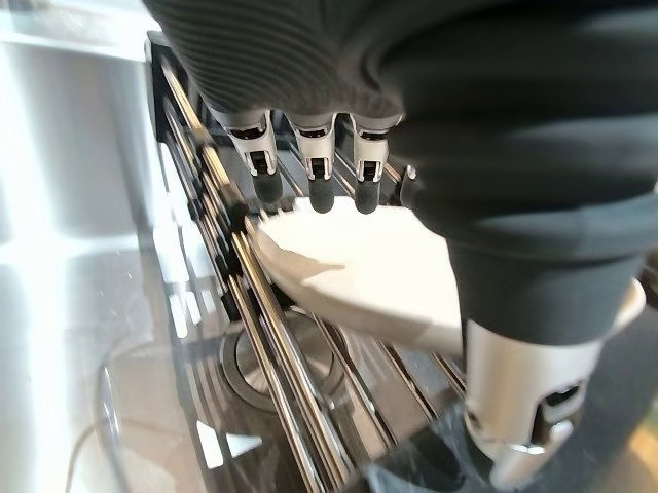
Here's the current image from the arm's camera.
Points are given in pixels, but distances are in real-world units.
| the point at (130, 24) / the point at (194, 427) distance | 43 cm |
| nearer the camera, the point at (130, 24) or the point at (461, 277) | the point at (461, 277) |
| sensor-to-point at (327, 414) distance | 14 cm |
